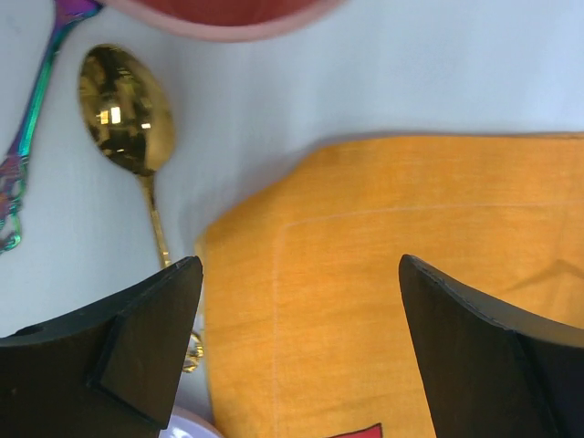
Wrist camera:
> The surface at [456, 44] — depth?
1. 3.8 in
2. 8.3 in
2.
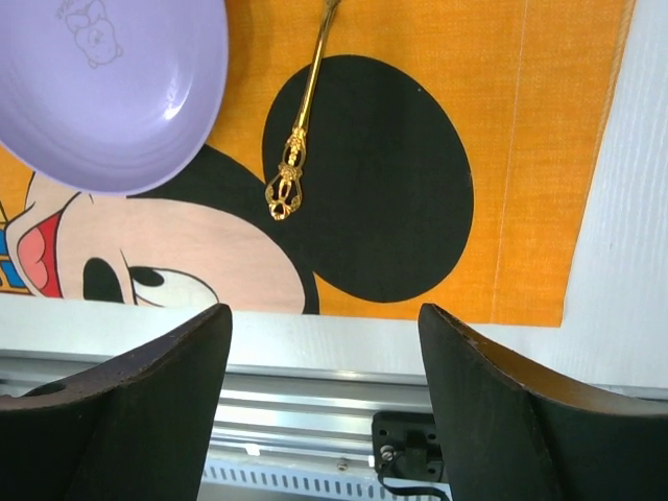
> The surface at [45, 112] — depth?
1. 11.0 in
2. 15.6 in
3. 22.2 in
1.
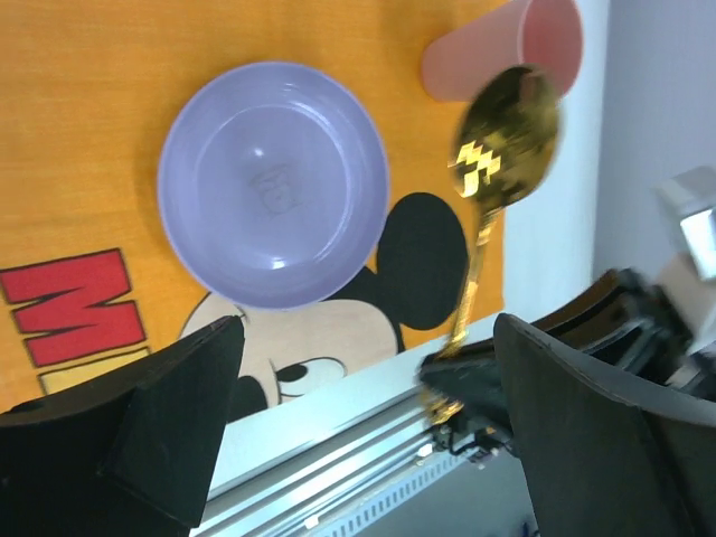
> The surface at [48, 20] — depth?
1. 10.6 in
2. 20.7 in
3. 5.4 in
1.
